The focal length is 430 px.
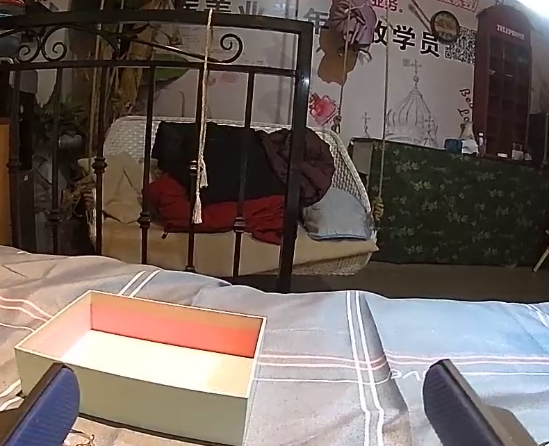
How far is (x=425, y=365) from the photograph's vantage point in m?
0.42

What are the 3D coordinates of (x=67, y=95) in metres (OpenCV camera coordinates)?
(-1.188, -0.755, 2.210)

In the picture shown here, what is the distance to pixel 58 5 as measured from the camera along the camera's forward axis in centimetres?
201.0

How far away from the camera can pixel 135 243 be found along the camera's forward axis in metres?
1.42

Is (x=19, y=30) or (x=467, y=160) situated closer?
(x=19, y=30)

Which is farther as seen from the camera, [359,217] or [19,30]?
[359,217]

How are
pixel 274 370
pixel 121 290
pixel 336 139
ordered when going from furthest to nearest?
pixel 336 139 > pixel 121 290 > pixel 274 370

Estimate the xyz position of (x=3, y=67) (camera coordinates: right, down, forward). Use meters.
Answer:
(-0.633, -0.377, 0.821)

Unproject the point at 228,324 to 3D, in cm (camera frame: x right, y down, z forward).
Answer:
(-4.7, 10.5, 43.1)

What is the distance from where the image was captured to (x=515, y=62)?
2776 millimetres

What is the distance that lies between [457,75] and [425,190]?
104.6cm

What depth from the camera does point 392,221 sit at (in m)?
2.47

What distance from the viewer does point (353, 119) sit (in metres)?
2.77

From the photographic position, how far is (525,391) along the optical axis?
34.9 centimetres

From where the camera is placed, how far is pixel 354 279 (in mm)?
2168

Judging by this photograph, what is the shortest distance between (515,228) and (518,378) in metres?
2.61

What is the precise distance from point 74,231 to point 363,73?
6.909 feet

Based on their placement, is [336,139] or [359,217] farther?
[336,139]

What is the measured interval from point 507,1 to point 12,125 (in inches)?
137.28

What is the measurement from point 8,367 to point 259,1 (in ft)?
8.89

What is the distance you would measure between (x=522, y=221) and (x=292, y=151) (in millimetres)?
2319

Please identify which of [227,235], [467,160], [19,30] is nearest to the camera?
[19,30]

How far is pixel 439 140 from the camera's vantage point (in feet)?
9.45
